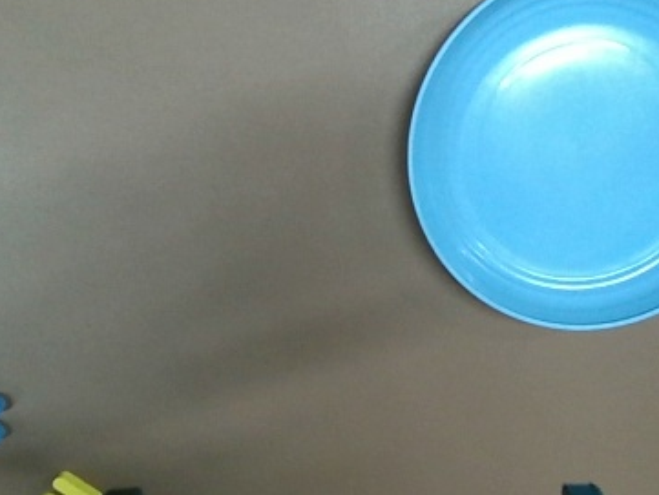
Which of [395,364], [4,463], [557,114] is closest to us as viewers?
[557,114]

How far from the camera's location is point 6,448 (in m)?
0.467

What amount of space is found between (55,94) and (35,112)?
16 mm

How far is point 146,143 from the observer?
0.405 m

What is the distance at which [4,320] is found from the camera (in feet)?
1.451

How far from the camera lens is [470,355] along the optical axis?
42.3 centimetres

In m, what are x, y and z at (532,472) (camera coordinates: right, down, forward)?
(0.130, 0.144, 0.441)

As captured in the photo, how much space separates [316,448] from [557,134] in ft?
0.793

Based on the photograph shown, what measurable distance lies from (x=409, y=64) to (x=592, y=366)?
8.31 inches

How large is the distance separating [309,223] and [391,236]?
48 mm

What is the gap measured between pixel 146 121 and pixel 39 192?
0.076 m

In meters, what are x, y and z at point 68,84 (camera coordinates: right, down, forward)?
(-0.141, -0.089, 0.400)

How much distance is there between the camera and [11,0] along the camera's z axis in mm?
390

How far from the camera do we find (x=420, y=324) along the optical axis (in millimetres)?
420

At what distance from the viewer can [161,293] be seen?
1.407 feet

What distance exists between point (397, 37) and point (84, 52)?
0.169 metres

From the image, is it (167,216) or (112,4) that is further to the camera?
(167,216)

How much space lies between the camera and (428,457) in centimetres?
44.4

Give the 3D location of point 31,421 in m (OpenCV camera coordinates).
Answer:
(-0.184, 0.108, 0.460)

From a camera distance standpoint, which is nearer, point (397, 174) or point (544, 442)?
point (397, 174)

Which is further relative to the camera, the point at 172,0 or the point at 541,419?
the point at 541,419

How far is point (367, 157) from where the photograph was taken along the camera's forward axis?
0.396 metres

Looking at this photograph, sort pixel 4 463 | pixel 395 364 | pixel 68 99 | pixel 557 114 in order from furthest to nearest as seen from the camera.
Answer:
pixel 4 463, pixel 395 364, pixel 68 99, pixel 557 114
